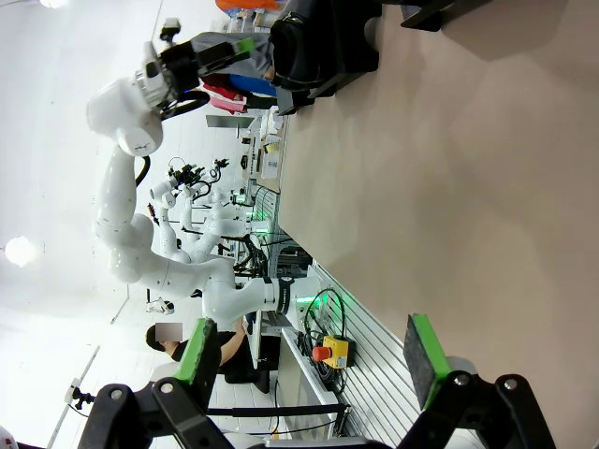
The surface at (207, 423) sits 79mm from the camera.
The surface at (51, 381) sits 2632mm from the camera.
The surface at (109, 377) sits 3001mm from the camera.
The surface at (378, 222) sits 515mm from the camera.
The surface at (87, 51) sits 4257mm from the camera.
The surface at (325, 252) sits 739mm from the camera.
